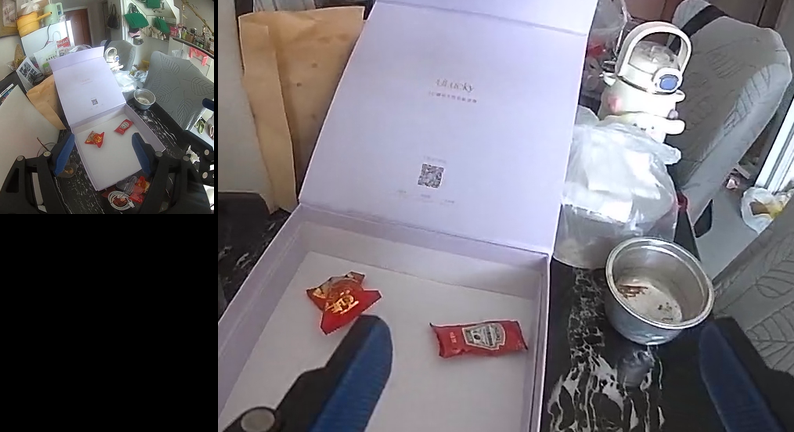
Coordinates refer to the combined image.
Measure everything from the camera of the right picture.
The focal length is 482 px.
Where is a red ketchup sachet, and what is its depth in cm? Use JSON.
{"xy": [479, 339], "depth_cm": 36.8}
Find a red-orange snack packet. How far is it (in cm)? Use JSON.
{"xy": [341, 298], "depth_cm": 33.2}
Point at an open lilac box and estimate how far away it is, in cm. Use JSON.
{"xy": [536, 401], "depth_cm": 28.6}
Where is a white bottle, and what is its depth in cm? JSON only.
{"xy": [647, 76], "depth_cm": 57.0}
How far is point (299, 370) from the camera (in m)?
0.31
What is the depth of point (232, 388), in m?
0.28
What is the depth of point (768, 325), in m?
0.48
